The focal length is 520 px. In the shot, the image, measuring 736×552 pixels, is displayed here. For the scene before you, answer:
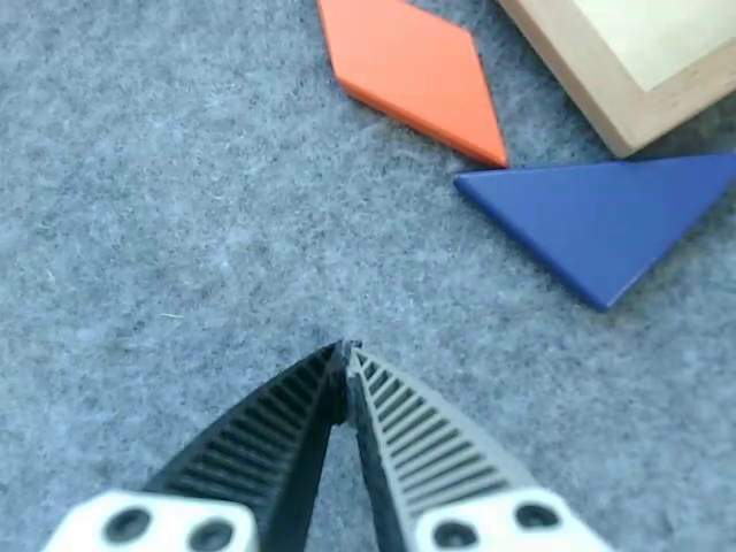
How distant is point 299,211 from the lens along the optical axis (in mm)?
142

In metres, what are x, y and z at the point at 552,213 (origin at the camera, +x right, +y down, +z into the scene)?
(0.043, -0.015, 0.122)

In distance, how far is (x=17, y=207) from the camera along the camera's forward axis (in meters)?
0.157

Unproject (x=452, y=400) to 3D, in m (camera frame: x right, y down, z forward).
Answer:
(0.021, 0.032, 0.131)

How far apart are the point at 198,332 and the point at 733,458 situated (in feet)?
0.447

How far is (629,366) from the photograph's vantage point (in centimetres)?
12.5

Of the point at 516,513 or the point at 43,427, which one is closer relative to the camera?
the point at 516,513

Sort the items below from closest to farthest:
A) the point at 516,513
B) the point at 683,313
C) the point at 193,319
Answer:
the point at 516,513, the point at 683,313, the point at 193,319

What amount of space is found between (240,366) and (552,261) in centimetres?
8.5

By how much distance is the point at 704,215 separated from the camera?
0.408 feet

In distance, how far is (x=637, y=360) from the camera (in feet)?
0.409

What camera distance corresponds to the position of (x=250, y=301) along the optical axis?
14.2 cm

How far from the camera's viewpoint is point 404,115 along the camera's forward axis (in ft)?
0.430

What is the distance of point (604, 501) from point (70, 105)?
0.598ft

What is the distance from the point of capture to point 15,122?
0.160 metres

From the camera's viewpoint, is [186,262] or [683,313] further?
[186,262]

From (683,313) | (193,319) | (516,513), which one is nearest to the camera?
(516,513)

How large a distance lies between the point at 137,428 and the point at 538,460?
0.107 meters

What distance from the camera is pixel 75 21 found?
0.159m

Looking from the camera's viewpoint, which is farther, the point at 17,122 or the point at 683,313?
the point at 17,122

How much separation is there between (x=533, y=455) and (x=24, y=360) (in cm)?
14.5

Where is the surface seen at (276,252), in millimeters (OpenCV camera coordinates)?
(-25, -6, 142)

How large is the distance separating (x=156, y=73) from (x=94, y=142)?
0.027m
